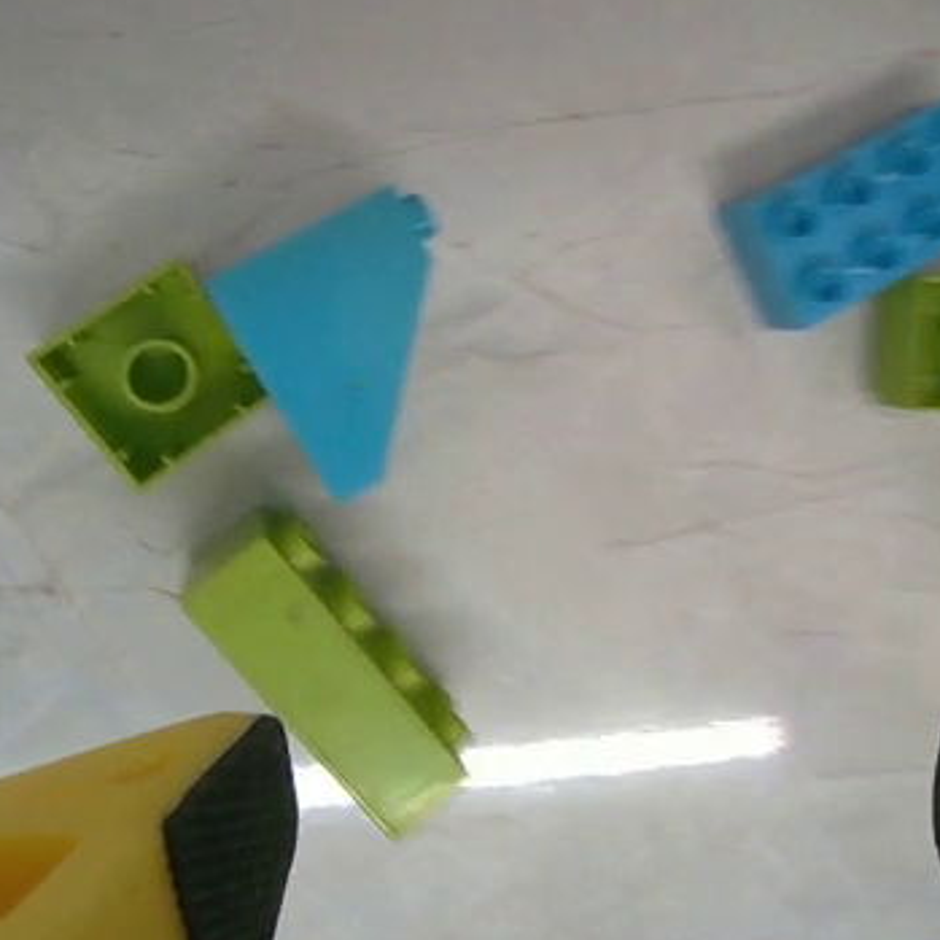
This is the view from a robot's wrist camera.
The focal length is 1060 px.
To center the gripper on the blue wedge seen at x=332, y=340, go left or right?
Left
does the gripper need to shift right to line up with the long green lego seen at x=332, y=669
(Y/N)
N
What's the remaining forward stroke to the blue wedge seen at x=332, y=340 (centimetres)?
About 10.8 cm
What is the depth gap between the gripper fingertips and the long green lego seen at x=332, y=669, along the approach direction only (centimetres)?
About 8.5 cm
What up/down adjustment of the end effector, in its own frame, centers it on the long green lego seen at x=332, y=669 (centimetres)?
6.5 cm down
